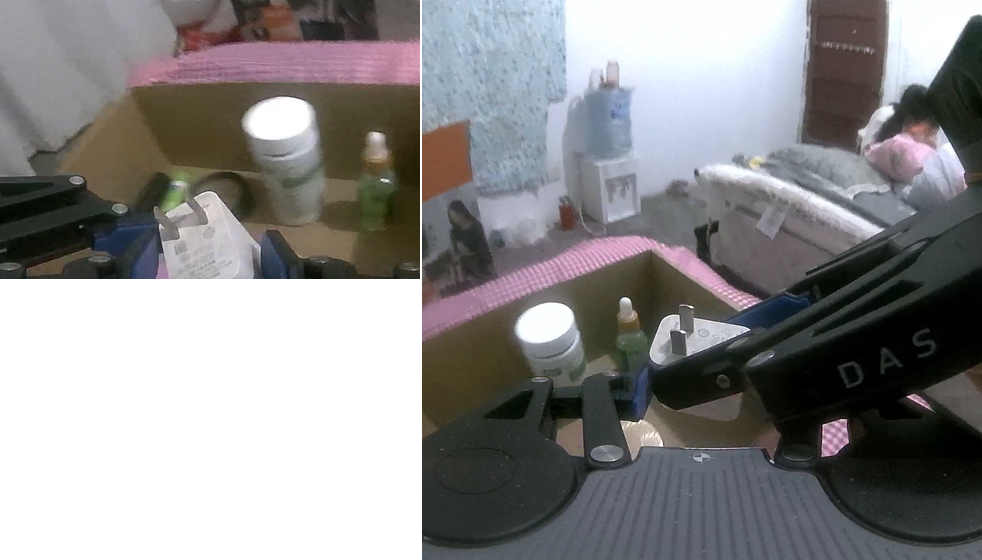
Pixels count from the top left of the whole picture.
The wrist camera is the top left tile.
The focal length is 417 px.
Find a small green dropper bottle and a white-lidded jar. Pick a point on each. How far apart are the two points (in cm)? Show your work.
Small green dropper bottle: pixel (377, 191), depth ≈ 30.3 cm
White-lidded jar: pixel (285, 164), depth ≈ 31.3 cm
Difference in the image plane ≈ 7.5 cm
Depth difference = 31.3 - 30.3 = 1.0 cm
Distance = sqrt(difference in the image plane^2 + depth difference^2) = sqrt(7.5^2 + 1.0^2) = 7.6 cm
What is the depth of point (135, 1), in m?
1.501
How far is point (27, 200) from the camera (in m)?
0.162
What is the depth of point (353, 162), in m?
0.365
